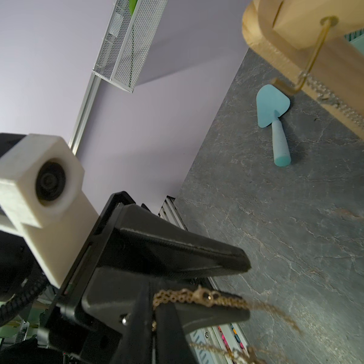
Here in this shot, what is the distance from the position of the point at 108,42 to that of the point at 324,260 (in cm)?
63.5

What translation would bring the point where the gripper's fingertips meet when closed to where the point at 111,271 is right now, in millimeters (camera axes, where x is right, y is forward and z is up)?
(-27, 18, 0)

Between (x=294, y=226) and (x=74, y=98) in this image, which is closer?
(x=294, y=226)

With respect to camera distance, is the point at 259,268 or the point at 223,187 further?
the point at 223,187

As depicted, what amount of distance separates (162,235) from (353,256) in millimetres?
285

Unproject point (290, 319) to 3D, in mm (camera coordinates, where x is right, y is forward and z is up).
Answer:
(155, 330, -187)

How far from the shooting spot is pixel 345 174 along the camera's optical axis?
12.97 inches

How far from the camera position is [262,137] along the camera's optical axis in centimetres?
47.8

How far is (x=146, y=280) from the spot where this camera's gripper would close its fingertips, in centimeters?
1.7

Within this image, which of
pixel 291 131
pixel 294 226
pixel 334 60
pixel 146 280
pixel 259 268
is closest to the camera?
pixel 146 280

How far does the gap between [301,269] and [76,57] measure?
2.216ft

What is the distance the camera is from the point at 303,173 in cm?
37.9

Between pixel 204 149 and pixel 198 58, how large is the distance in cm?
26.6

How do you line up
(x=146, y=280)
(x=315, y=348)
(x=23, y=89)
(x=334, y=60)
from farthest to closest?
(x=23, y=89)
(x=315, y=348)
(x=334, y=60)
(x=146, y=280)

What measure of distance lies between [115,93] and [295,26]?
1.918ft

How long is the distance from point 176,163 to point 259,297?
1.548 feet

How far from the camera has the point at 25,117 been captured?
529mm

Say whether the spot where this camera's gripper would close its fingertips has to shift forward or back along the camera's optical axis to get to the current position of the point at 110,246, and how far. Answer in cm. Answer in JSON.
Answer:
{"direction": "forward", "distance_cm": 3.2}

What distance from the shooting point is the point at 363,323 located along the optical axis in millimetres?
270

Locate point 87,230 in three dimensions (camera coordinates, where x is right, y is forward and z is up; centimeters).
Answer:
(-6.5, 13.2, -3.1)

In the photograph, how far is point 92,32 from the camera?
0.518 metres

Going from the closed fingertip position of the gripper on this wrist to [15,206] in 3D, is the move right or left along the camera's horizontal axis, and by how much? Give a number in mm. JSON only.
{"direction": "left", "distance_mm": 55}

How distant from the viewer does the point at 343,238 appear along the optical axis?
0.309 meters

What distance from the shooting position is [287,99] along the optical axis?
0.440 metres

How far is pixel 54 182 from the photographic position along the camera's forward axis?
87 millimetres

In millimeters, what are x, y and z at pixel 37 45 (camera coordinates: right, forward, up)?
(-386, 482, 340)

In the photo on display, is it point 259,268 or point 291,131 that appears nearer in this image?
point 259,268
